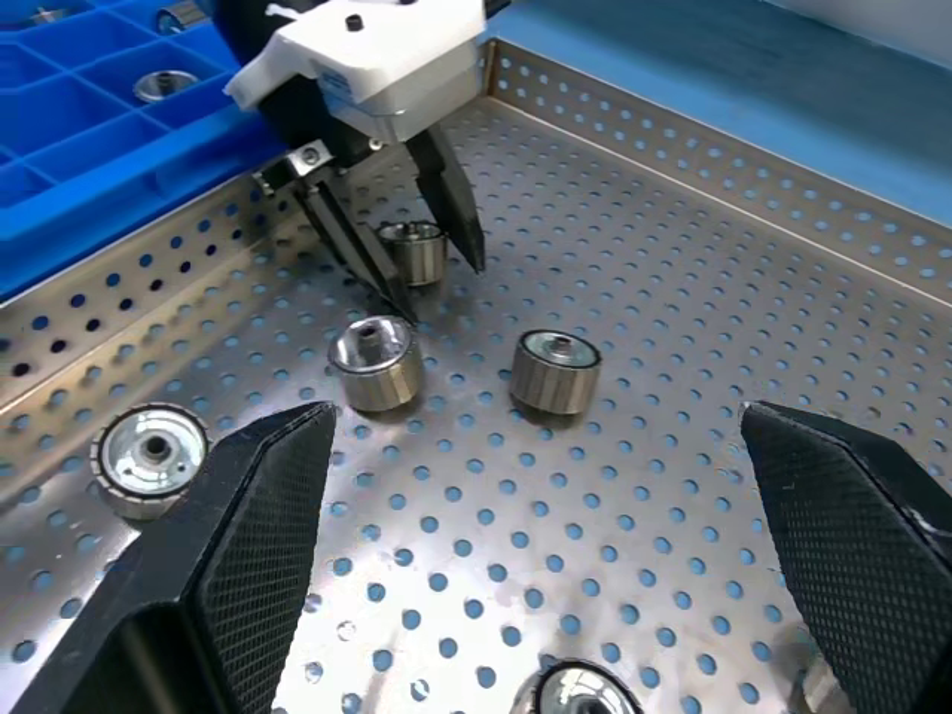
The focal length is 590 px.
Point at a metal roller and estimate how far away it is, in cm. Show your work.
Location: (557, 365)
Endpoints: (513, 362), (595, 382)
Size in the image = sqrt((595 - 513)^2 + (382 - 362)^2) = 84 px
Physical size: about 3.5 cm
Depth = focal length * physical size / size in the image = 590 * 3.5 / 84 = 24.6 cm
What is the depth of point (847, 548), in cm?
7.2
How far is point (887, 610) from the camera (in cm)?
6.5
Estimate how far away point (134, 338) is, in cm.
25.6
